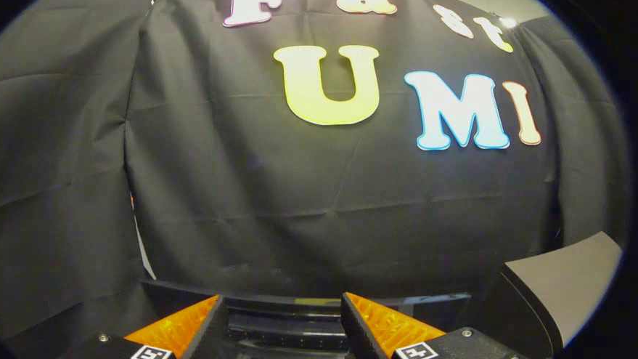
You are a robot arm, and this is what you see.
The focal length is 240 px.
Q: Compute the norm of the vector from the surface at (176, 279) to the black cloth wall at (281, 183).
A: 47.5 centimetres
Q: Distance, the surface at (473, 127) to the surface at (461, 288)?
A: 65.3 centimetres
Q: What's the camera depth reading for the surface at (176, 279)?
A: 57.0 centimetres
